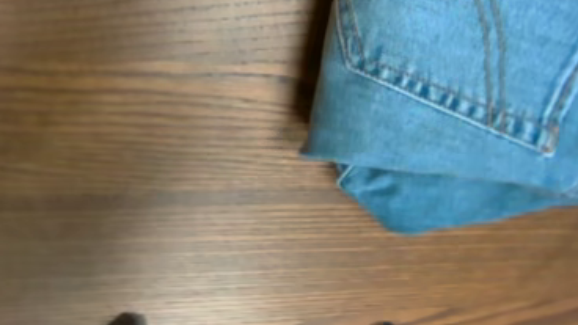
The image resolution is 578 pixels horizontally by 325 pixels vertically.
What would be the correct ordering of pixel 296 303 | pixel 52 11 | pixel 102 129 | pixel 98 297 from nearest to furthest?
pixel 52 11 < pixel 102 129 < pixel 98 297 < pixel 296 303

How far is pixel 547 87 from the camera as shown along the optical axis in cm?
25.4

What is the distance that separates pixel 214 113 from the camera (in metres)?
0.28

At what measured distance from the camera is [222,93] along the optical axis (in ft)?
0.92

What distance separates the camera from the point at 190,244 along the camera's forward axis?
0.30 metres

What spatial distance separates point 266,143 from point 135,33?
9.3 centimetres

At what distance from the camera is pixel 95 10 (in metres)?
0.25

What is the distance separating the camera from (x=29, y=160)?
26.5cm

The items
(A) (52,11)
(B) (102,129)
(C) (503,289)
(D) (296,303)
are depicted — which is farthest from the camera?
(C) (503,289)

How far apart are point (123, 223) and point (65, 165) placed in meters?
0.05

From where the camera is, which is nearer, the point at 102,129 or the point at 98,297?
the point at 102,129

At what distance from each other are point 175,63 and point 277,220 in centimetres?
11.1

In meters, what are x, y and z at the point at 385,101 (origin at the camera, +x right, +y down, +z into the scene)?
(0.044, -0.028, 0.239)

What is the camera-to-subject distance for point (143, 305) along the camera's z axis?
0.30m

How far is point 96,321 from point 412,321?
20.8cm

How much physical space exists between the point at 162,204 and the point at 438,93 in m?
0.16

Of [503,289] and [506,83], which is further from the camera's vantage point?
[503,289]

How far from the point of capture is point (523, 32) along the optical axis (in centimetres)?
24.3

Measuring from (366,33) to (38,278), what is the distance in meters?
0.22

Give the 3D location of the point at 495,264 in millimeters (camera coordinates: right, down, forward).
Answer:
(142, 70, 359)

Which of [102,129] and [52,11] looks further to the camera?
[102,129]

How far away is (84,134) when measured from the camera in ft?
0.88

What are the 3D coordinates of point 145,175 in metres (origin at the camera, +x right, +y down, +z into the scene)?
(-0.081, 0.007, 0.283)
